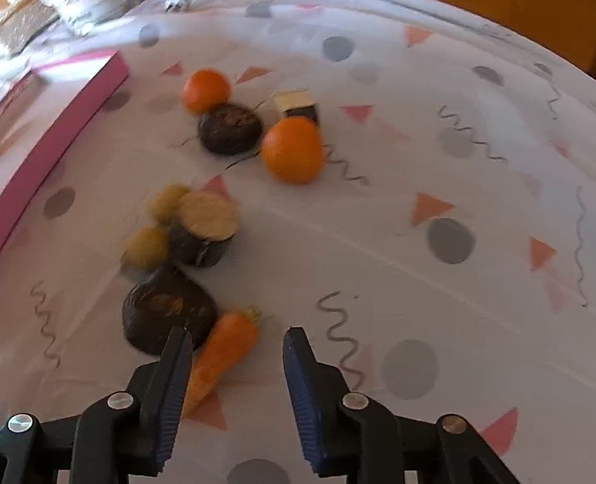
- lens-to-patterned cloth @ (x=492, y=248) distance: 0.187 meters.
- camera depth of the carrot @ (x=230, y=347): 0.151 meters.
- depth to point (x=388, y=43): 0.263 meters.
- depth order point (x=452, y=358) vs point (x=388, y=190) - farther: Point (x=388, y=190).
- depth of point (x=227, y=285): 0.184 meters.
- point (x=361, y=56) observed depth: 0.271 meters.
